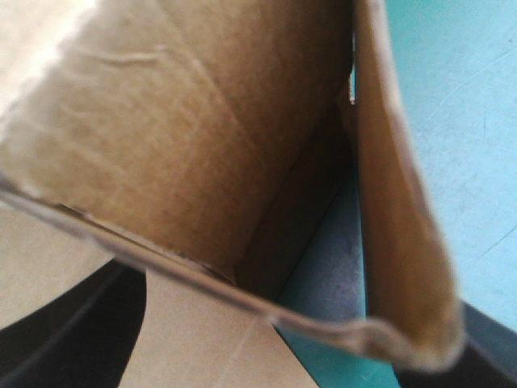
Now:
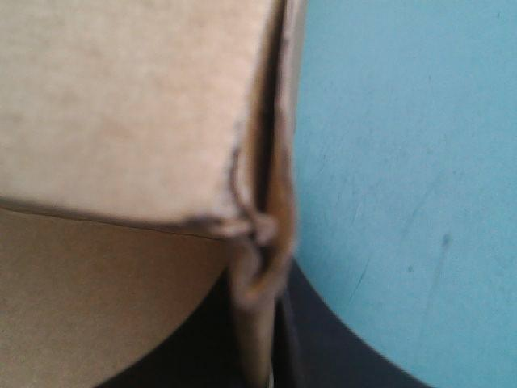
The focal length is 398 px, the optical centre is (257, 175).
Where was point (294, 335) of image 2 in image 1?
on the gripper
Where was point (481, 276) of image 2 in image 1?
out of view
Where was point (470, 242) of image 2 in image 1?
out of view
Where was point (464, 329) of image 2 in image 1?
out of view
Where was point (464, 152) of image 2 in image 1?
out of view
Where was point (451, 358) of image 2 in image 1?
out of view
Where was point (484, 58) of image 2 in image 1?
out of view
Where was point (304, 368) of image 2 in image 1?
on the gripper
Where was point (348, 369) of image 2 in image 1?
on the gripper
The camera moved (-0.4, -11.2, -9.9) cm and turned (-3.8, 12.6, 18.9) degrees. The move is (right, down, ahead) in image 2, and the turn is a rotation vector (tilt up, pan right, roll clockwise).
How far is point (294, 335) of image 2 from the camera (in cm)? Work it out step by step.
Match in image 1: it moves with the camera, so can't triangulate
Depth ≈ 7.9 cm
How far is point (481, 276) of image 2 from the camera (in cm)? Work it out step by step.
Match in image 1: out of view, so can't triangulate
Depth ≈ 31.3 cm
